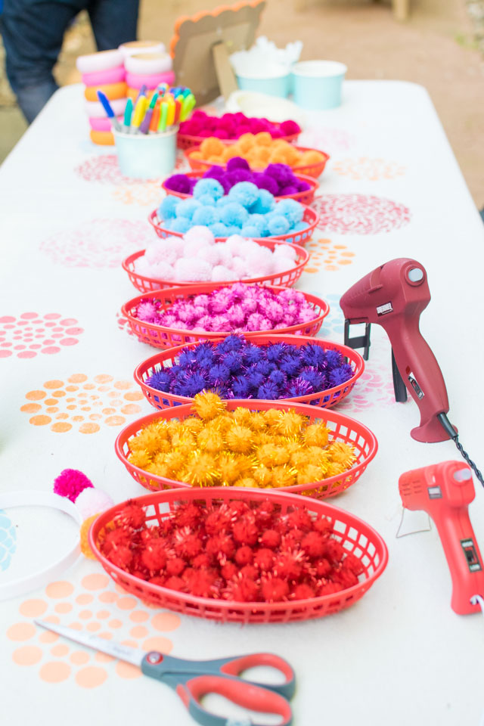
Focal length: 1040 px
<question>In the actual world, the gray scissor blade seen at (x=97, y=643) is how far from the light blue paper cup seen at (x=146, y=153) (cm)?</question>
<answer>106.8 cm.</answer>
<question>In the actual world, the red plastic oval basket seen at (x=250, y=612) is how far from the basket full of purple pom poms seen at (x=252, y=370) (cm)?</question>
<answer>30.1 cm.</answer>
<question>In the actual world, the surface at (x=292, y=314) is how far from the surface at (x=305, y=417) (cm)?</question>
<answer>19.6 cm.</answer>
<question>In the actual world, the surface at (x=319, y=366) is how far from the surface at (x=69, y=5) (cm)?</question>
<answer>142.5 cm.</answer>
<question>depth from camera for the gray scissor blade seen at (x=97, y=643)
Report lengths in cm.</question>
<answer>78.9 cm.</answer>
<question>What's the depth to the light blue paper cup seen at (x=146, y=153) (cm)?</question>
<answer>169.9 cm.</answer>
